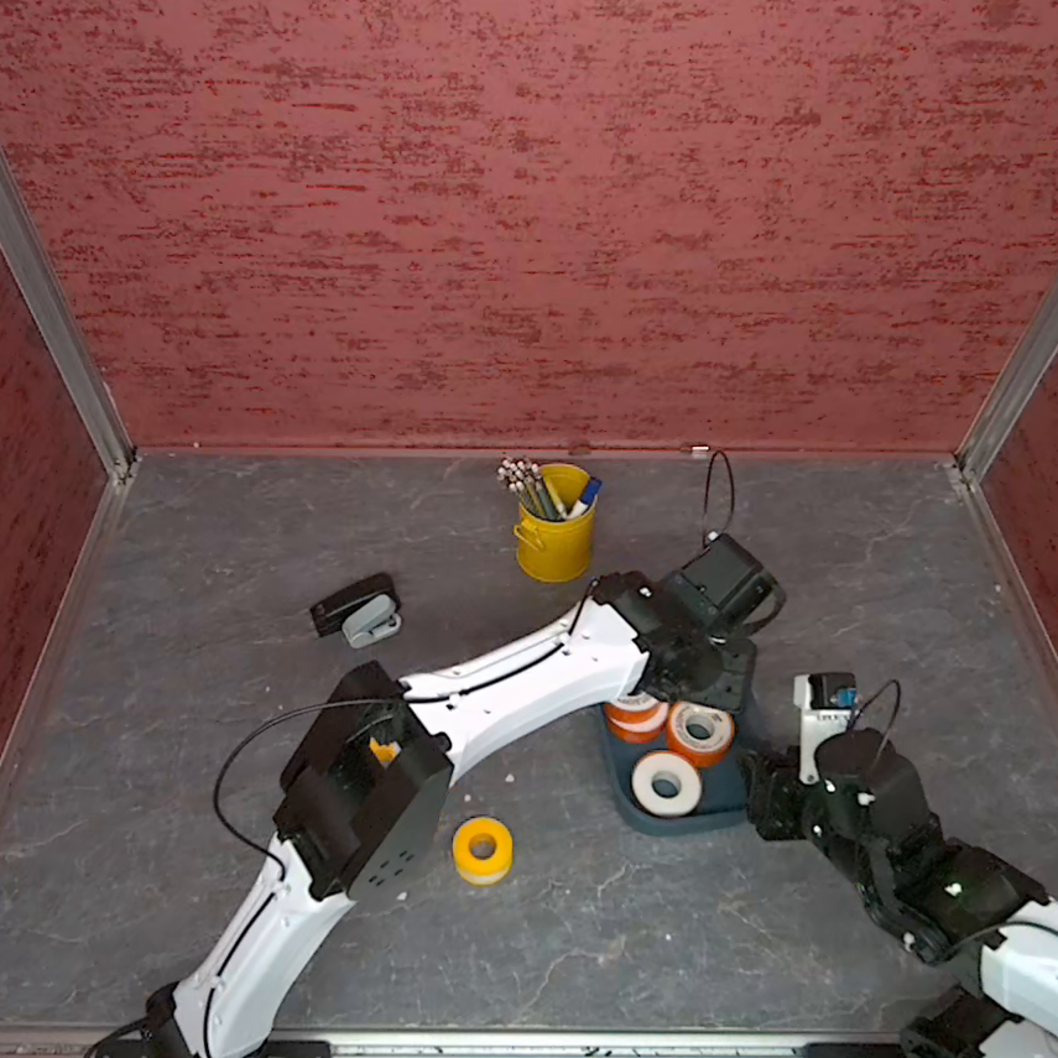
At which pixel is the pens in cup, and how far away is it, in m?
(522, 475), 0.979 m
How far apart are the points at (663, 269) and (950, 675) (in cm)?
57.1
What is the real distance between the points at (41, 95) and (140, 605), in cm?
55.5
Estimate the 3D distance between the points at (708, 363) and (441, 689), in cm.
73.5
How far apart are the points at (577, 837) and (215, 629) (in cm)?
48.2
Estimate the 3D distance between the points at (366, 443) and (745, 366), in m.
0.524
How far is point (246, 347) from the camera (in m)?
1.130
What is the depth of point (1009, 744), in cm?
96.8
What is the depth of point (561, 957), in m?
0.827
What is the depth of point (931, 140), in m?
0.923
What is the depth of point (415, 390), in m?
1.180
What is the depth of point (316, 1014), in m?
0.798
